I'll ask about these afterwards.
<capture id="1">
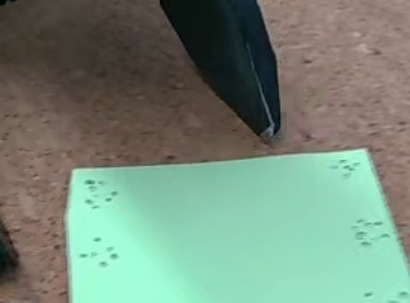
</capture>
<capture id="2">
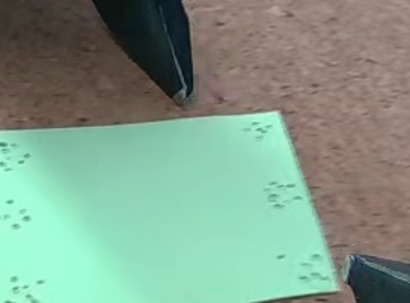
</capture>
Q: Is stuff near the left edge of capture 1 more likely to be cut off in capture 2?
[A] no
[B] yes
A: B
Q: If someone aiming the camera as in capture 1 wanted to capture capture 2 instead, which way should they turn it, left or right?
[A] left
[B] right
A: B
